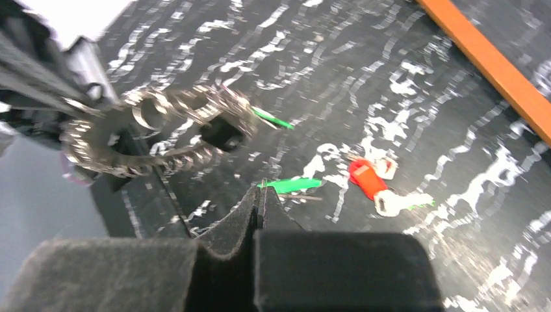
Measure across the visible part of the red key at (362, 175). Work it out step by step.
Physical size ~ 4.0 cm
Edges: (353, 162), (375, 192)
Apparent size = sqrt((375 - 353)**2 + (192 - 162)**2) = 37 px
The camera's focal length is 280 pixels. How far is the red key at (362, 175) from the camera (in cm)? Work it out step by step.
Distance from the camera = focal length * physical size / apparent size = 280 * 4.0 / 37 = 30.3 cm
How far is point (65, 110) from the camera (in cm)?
15.5
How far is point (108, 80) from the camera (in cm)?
55.9
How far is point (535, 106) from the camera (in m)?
0.25
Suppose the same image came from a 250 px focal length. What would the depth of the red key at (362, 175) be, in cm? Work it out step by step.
Distance from the camera = focal length * physical size / apparent size = 250 * 4.0 / 37 = 27.0 cm
